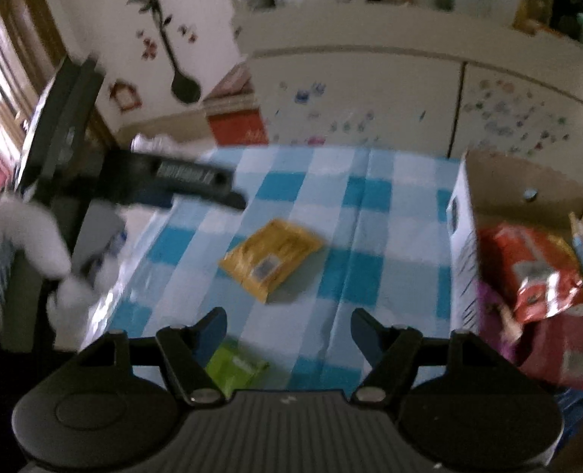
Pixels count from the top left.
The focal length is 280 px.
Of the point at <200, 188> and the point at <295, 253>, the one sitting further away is the point at <295, 253>.
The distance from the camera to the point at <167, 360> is 7 centimetres.
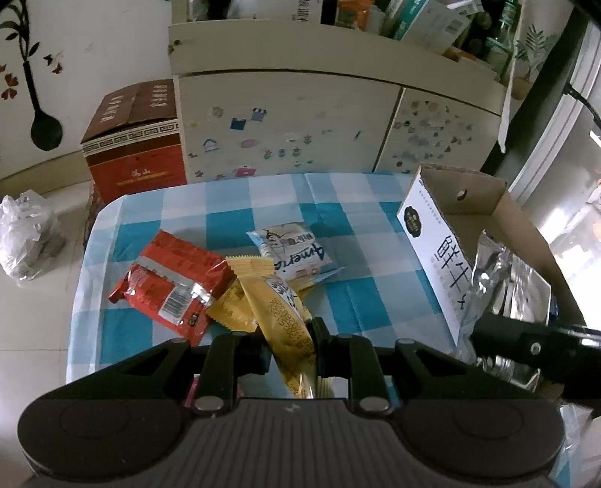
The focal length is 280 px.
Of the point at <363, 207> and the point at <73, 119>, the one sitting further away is the point at <73, 119>.
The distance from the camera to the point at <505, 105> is 30 centimetres.
